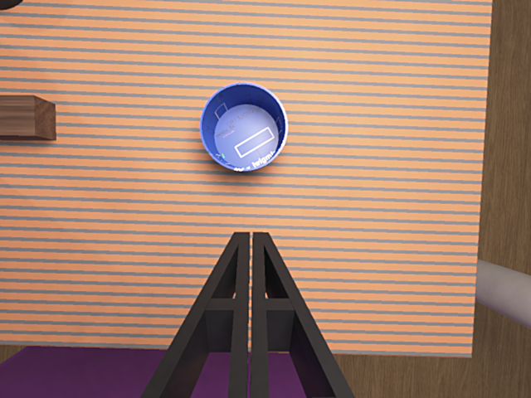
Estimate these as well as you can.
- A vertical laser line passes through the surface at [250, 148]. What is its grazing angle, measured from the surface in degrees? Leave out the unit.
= 90
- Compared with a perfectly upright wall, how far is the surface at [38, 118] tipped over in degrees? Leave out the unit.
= 2
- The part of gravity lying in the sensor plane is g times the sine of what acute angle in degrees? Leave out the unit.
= 2
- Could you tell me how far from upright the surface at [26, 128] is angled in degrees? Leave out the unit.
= 90
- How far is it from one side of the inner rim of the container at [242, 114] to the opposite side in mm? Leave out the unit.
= 54
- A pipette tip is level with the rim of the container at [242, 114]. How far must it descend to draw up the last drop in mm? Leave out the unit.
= 36
